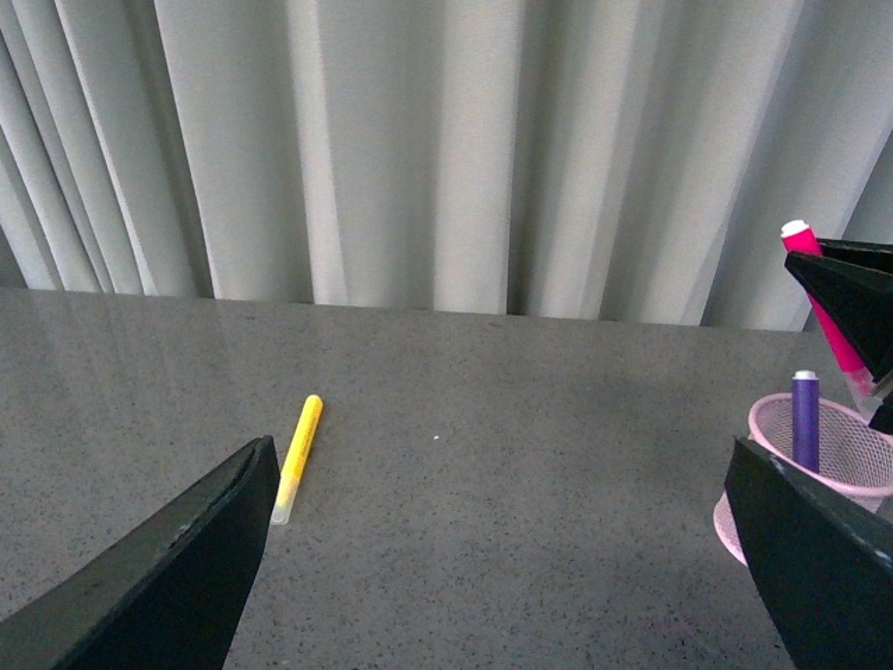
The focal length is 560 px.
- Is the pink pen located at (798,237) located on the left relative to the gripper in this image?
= no
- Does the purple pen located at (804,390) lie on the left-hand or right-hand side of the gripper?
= right
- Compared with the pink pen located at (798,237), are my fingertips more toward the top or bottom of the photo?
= bottom
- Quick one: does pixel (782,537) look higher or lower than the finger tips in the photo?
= lower
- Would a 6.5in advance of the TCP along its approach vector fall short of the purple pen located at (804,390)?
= yes
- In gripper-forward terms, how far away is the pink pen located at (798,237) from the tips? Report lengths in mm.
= 195
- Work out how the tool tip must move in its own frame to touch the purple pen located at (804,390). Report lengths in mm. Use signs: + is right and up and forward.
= [230, -142, 225]
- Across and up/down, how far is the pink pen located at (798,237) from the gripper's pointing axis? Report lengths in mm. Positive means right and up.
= [172, -26]
